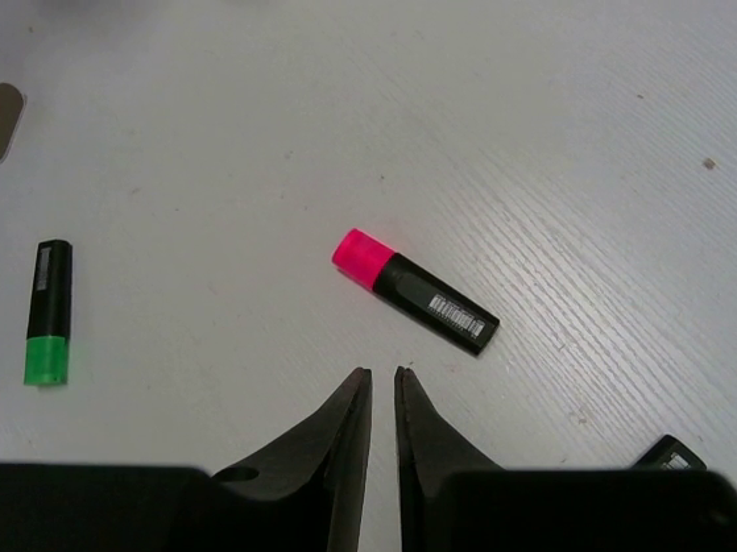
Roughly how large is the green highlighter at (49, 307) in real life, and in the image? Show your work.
True span: about 10.6 cm
Edges: (45, 384), (53, 240)
Span in pixels = sqrt((53 - 45)^2 + (384 - 240)^2) = 144 px
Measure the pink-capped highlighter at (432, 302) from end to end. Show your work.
True span: about 10.5 cm
Edges: (341, 244), (490, 339)
Span in pixels = sqrt((490 - 341)^2 + (339 - 244)^2) = 177 px
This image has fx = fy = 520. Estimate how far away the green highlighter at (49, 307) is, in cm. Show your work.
Depth = focal length * true span / span in pixels = 520 * 10.6 / 144 = 38.3 cm
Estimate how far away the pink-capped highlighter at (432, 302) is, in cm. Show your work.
Depth = focal length * true span / span in pixels = 520 * 10.5 / 177 = 30.8 cm
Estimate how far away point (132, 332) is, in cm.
35.4
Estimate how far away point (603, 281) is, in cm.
28.5
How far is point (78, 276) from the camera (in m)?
0.374
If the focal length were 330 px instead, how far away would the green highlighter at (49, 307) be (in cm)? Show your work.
Depth = focal length * true span / span in pixels = 330 * 10.6 / 144 = 24.3 cm
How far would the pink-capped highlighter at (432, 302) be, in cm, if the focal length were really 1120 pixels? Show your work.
Depth = focal length * true span / span in pixels = 1120 * 10.5 / 177 = 66.4 cm
